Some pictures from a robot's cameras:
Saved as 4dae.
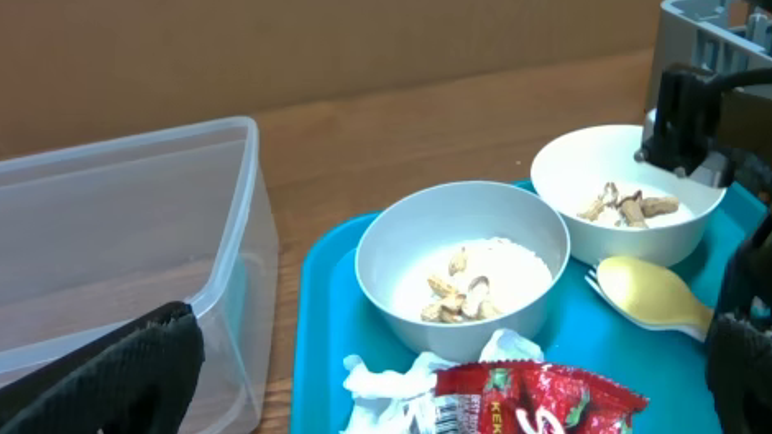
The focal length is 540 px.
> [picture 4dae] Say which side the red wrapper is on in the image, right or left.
right
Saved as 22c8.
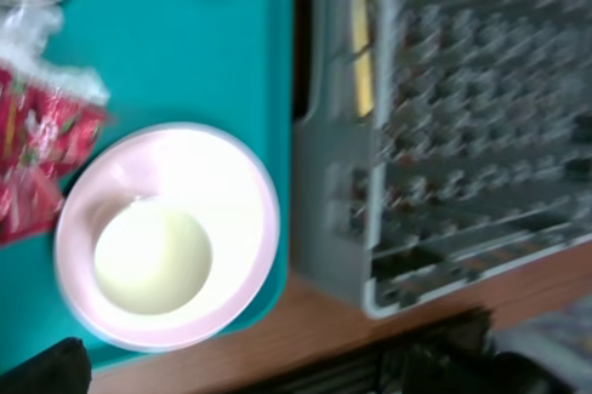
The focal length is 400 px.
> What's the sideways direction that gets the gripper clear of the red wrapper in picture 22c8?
right
